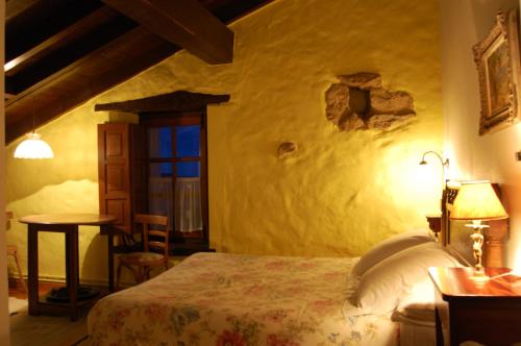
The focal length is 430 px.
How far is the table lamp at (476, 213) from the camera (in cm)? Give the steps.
Opposite edges: (455, 197), (486, 278)
Actual size ≈ 34.9 cm
Size in pixels = √((486 − 455)² + (278 − 197)²) = 87 px
Depth = focal length × actual size / size in pixels = 430 × 34.9 / 87 = 172.5 cm
